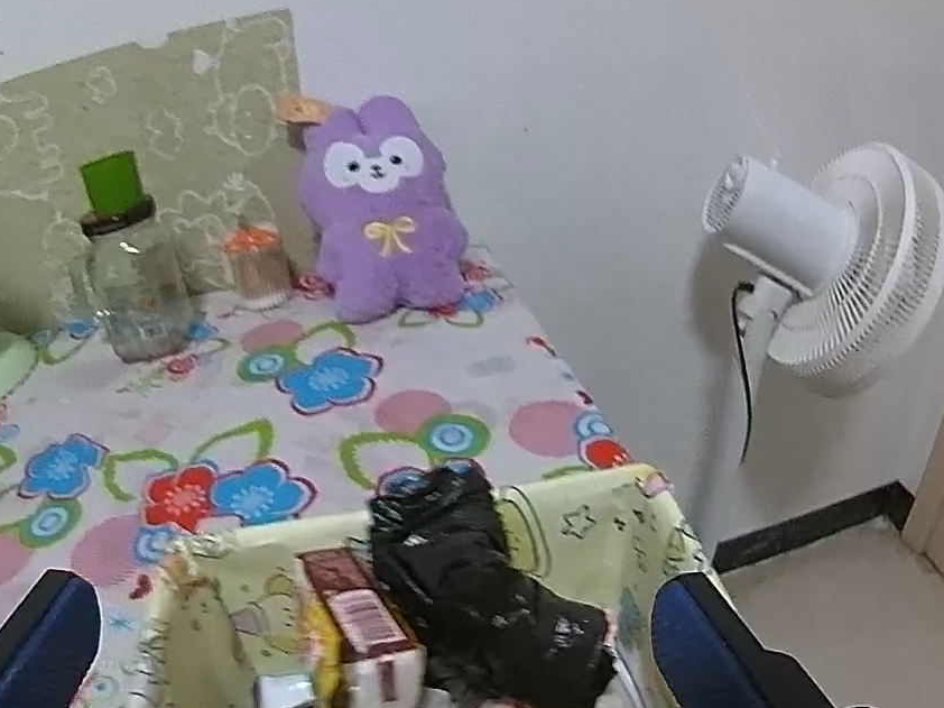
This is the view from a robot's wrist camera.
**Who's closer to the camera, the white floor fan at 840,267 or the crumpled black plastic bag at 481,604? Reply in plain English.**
For the white floor fan at 840,267 versus the crumpled black plastic bag at 481,604, closer to the camera is the crumpled black plastic bag.

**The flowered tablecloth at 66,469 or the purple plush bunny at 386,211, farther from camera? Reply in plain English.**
Checking the flowered tablecloth at 66,469 against the purple plush bunny at 386,211, the farther from the camera turns out to be the purple plush bunny.

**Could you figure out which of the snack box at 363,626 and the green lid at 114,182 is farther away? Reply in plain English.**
Given the snack box at 363,626 and the green lid at 114,182, the farther one from the lens is the green lid.

